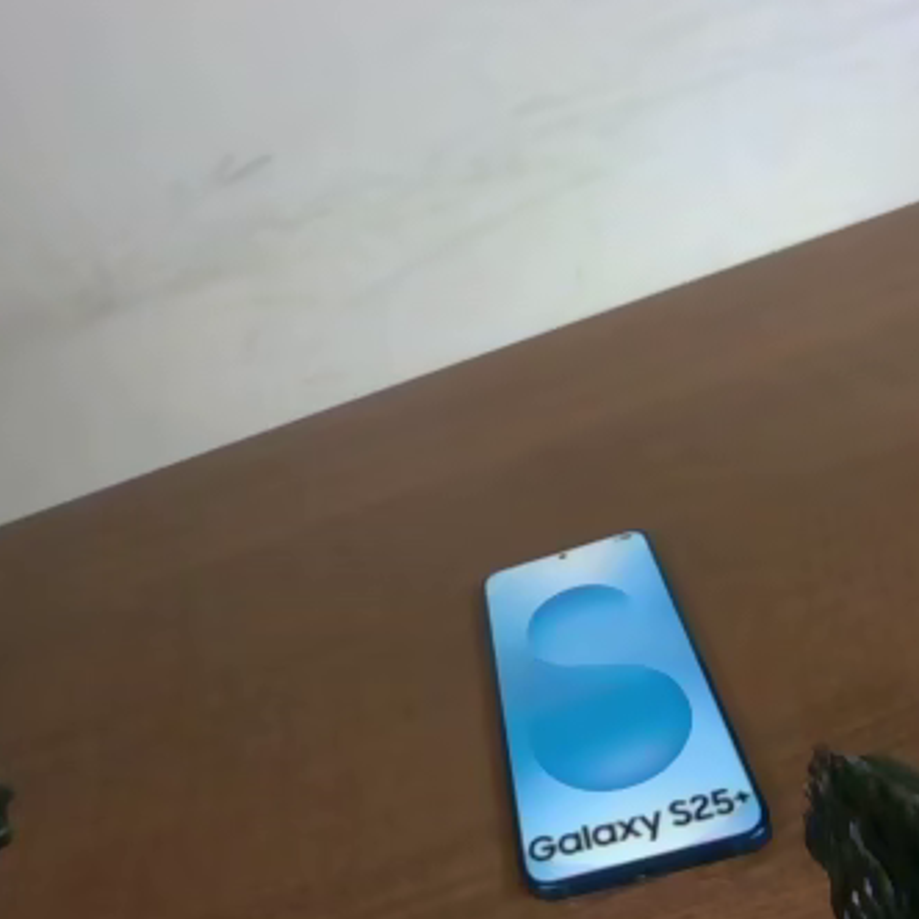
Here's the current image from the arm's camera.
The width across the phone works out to 7 centimetres.
